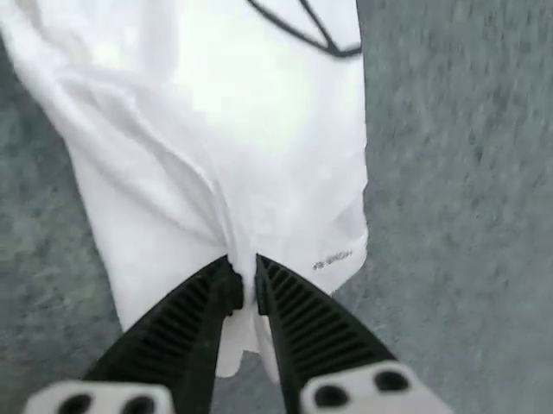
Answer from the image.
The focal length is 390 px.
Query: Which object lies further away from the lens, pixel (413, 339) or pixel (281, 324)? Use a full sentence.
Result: Comparing pixel (281, 324) and pixel (413, 339), the more distant object is pixel (413, 339).
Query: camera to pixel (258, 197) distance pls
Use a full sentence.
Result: In camera coordinates, pixel (258, 197) has a depth of 6.4 inches.
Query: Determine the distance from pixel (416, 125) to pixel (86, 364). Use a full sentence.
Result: From pixel (416, 125) to pixel (86, 364) it is 8.2 inches.
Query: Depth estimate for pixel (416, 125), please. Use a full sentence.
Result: Looking through the camera, pixel (416, 125) is about 8.2 inches away.
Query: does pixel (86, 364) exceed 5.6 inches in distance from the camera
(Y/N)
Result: Y
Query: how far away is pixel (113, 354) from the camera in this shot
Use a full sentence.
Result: The camera's distance to pixel (113, 354) comes out to 3.3 inches.
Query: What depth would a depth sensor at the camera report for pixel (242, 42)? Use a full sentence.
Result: Pixel (242, 42) appears at a camera distance of 5.7 inches.
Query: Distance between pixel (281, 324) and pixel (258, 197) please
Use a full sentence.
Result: Pixel (258, 197) lies at a distance from pixel (281, 324) of about 2.9 inches.
